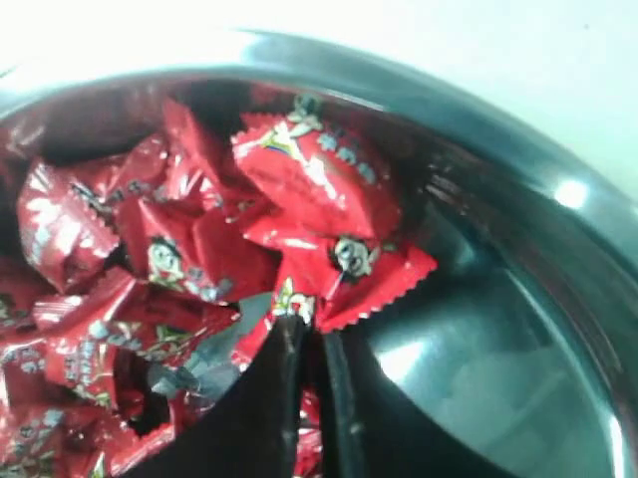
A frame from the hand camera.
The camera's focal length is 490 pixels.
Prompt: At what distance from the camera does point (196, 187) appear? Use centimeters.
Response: Approx. 11.3 centimeters

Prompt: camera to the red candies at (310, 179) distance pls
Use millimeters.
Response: Approx. 90 millimeters

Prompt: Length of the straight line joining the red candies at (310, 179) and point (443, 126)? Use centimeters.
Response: Approx. 2.5 centimeters

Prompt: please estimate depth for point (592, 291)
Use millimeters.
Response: Approx. 92 millimeters

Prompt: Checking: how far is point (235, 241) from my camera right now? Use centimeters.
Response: Approx. 11.5 centimeters

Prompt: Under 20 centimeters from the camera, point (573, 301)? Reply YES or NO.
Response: YES

